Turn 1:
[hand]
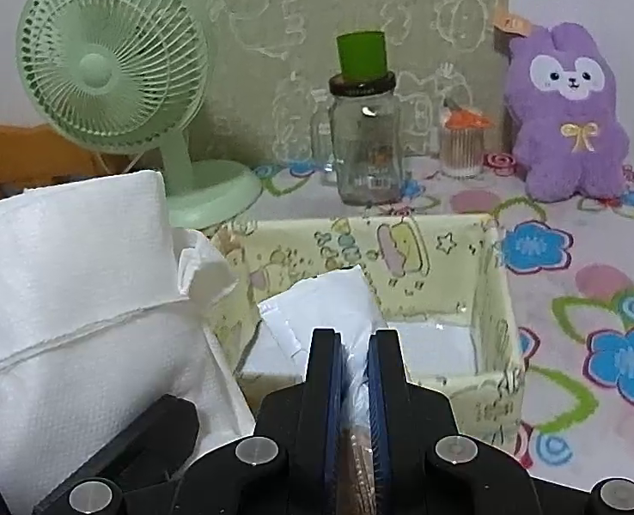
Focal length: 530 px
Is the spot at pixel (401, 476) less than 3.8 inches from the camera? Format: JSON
{"result": true}

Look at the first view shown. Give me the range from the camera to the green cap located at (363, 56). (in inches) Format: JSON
{"result_in": 20.0}

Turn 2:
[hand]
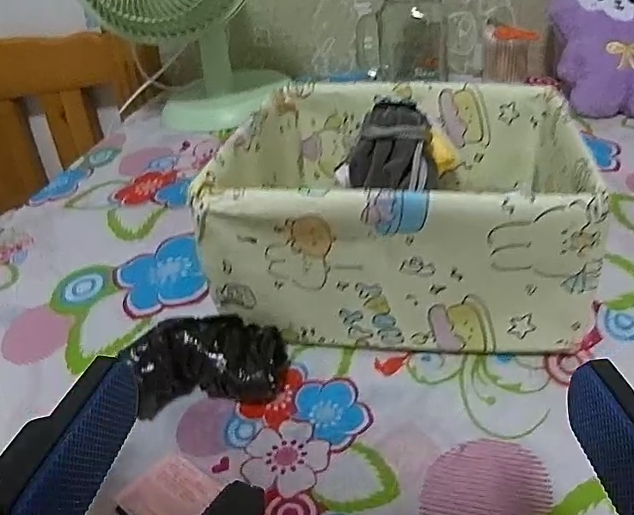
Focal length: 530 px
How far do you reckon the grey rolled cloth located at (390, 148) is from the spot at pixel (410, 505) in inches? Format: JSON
{"result_in": 7.5}

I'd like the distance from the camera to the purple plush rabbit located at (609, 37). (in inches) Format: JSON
{"result_in": 18.3}

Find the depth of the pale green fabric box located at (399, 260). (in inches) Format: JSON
{"result_in": 9.3}

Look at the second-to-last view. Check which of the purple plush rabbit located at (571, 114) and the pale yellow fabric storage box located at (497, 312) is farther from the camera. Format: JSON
{"result": "purple plush rabbit"}

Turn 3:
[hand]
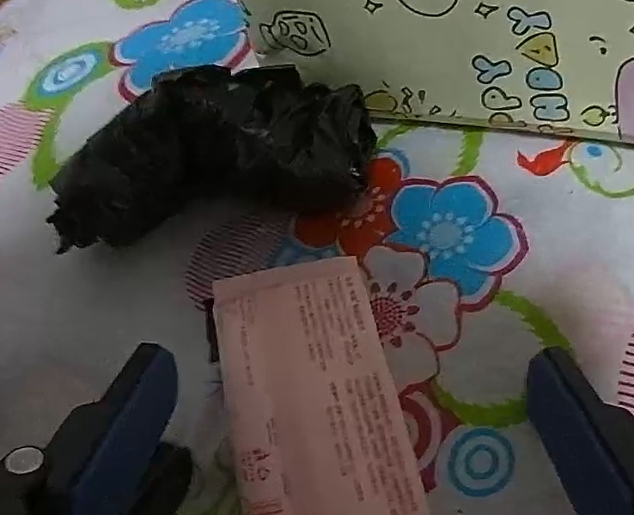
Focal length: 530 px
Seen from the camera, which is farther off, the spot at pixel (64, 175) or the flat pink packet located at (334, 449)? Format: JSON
{"result": "spot at pixel (64, 175)"}

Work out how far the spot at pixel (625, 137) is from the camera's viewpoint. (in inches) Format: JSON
{"result_in": 5.7}

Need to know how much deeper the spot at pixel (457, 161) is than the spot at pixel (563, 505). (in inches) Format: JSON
{"result_in": 2.5}

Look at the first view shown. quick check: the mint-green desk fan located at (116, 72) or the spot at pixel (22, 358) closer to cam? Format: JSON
{"result": "spot at pixel (22, 358)"}

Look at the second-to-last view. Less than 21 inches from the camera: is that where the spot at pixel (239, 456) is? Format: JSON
{"result": true}

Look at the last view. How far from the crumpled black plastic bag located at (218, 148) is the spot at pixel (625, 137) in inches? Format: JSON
{"result_in": 4.9}

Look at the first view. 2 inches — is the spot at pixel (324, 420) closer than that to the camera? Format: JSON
{"result": false}

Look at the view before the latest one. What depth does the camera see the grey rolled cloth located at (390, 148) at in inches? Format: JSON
{"result_in": 11.6}

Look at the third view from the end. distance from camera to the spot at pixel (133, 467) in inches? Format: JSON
{"result_in": 4.1}

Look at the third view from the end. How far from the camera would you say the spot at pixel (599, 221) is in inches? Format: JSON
{"result_in": 19.2}

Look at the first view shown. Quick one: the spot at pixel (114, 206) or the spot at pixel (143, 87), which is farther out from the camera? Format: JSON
{"result": "spot at pixel (143, 87)"}

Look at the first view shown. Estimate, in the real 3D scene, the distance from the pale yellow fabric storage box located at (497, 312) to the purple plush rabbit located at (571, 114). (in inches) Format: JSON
{"result_in": 13.6}

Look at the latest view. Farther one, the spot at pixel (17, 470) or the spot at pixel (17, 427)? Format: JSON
{"result": "spot at pixel (17, 427)"}

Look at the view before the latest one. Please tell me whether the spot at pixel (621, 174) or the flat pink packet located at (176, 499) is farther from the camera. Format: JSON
{"result": "spot at pixel (621, 174)"}

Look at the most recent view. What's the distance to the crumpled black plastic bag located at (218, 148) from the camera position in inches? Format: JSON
{"result_in": 5.4}

